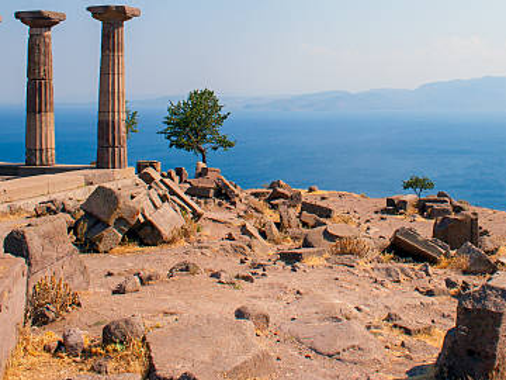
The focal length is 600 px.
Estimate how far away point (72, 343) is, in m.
7.188
